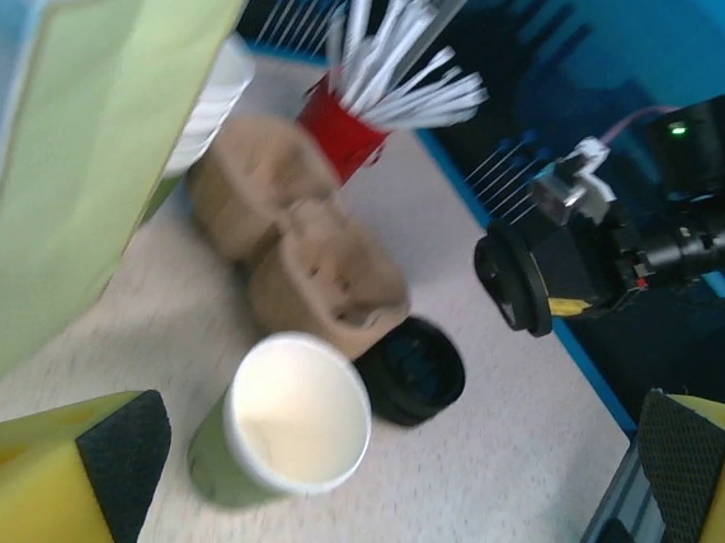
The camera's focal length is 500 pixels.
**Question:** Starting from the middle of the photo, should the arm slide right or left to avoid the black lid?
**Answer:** Left

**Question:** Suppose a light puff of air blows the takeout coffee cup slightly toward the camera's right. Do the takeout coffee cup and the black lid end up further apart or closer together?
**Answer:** Closer together

